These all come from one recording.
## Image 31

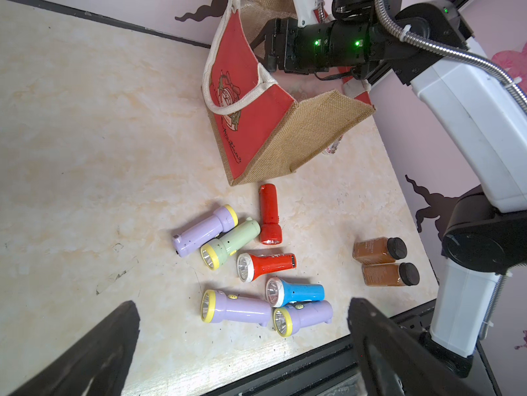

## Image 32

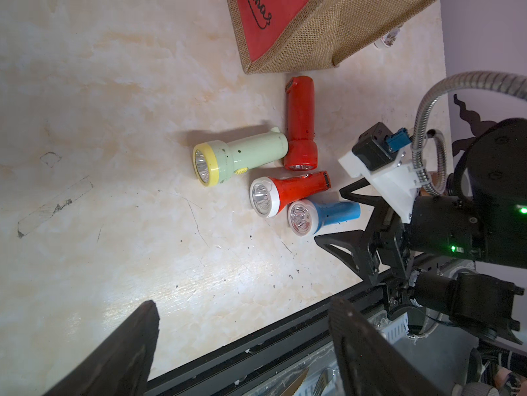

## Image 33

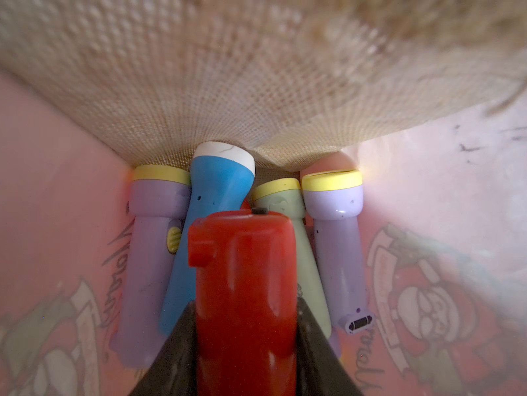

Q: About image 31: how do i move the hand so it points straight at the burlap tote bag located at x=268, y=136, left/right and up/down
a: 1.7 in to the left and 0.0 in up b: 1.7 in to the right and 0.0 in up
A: b
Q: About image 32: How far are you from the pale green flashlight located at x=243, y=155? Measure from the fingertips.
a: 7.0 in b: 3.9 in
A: a
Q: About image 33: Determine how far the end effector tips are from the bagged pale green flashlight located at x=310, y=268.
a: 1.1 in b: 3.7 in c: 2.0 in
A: b
